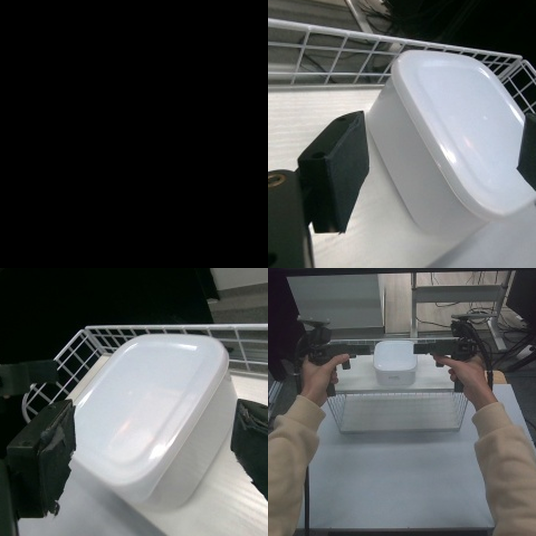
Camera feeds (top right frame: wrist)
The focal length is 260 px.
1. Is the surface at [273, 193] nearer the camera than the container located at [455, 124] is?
Yes.
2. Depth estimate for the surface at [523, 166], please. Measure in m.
Approximately 0.107m.
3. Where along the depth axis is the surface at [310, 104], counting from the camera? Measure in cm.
Approximately 43.2cm.
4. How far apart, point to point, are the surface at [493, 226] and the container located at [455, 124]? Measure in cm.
Approximately 26.8cm.
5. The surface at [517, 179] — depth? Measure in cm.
Approximately 32.8cm.
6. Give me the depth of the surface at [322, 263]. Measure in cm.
Approximately 30.9cm.
